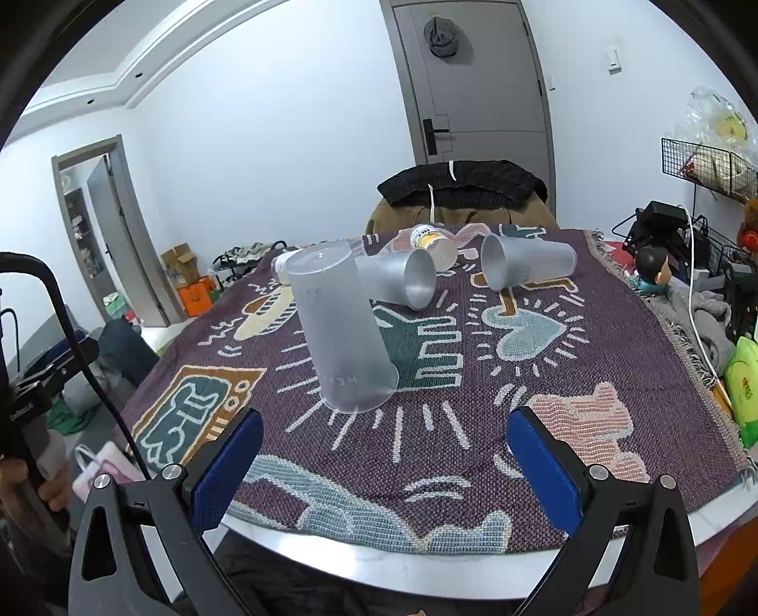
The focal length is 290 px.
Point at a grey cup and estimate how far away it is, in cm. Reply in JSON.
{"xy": [398, 279], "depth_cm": 37.9}
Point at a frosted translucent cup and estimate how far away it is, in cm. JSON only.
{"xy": [338, 327], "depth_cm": 24.5}
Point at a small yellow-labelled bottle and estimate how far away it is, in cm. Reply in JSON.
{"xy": [433, 241], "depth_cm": 48.1}
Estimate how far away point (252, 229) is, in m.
2.054
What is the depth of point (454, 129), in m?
1.440
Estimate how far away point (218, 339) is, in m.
0.464
